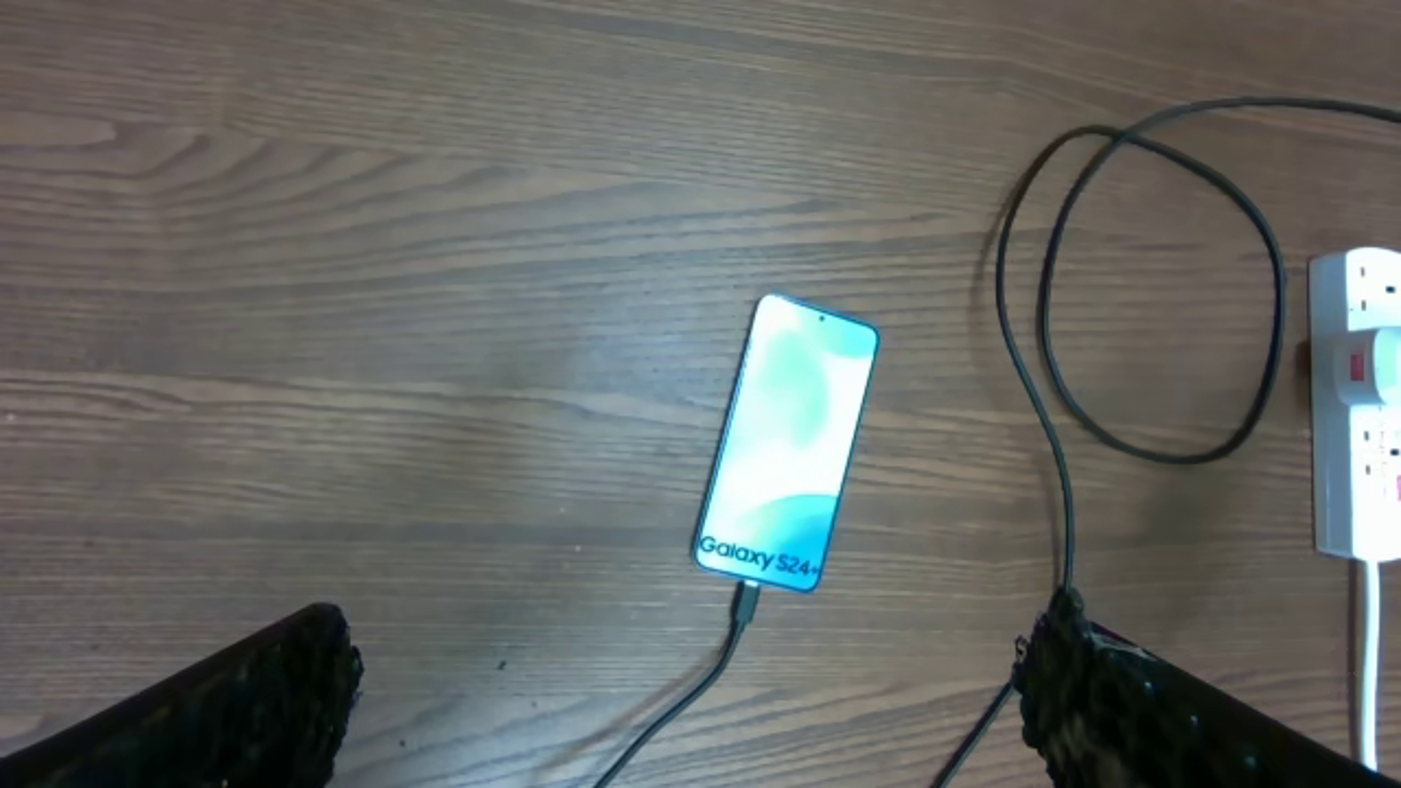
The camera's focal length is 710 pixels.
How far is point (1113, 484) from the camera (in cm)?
45.4
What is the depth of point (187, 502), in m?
0.347
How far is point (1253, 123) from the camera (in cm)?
48.4
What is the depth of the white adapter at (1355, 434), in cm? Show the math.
Physical span ≈ 20.3 cm
Edge pixels: (1355, 250), (1355, 557)
Span in pixels = 557 − 250 = 307 px
Distance = focal length × physical span ÷ span in pixels = 710 × 20.3 ÷ 307 = 46.9 cm
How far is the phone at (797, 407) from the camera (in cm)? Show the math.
Physical span ≈ 15.8 cm
Edge pixels: (752, 579), (824, 309)
Span in pixels = √((824 − 752)² + (579 − 309)²) = 279 px
Distance = focal length × physical span ÷ span in pixels = 710 × 15.8 ÷ 279 = 40.2 cm
